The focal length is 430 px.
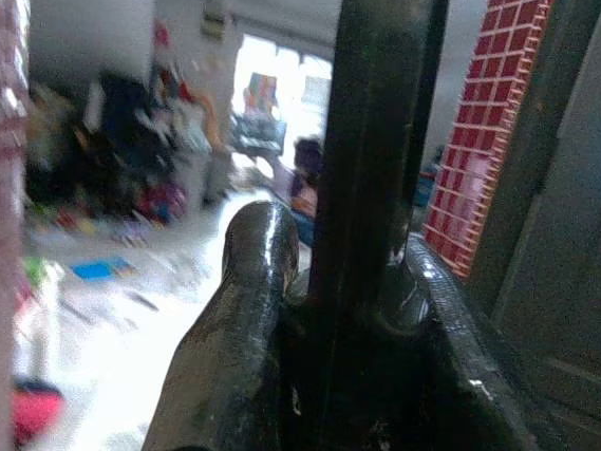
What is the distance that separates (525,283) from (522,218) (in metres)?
0.14

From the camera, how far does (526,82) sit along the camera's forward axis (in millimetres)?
810

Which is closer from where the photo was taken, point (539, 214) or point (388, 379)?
point (388, 379)

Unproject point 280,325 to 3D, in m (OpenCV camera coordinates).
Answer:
(-0.003, 0.015, 0.064)

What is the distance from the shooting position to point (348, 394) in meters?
0.06

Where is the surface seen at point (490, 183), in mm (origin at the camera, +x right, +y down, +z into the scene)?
(377, -84, 850)

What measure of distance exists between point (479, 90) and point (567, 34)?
0.18 metres

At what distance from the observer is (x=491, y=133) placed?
85.6 centimetres

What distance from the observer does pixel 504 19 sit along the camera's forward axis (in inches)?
33.73

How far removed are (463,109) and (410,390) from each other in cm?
98.0

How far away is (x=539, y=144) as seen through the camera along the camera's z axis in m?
0.85

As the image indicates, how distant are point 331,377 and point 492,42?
98.7 cm

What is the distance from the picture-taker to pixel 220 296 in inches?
2.71

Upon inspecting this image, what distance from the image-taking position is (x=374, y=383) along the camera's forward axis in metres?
0.06

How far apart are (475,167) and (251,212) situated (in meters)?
0.88

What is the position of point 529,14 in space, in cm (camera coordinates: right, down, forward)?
(43.0, -39.7, 80.4)

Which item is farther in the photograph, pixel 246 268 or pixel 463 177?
pixel 463 177

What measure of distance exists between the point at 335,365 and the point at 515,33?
0.95 m

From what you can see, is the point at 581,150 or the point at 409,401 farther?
the point at 581,150

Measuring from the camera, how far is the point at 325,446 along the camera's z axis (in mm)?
64

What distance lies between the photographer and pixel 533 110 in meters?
0.83
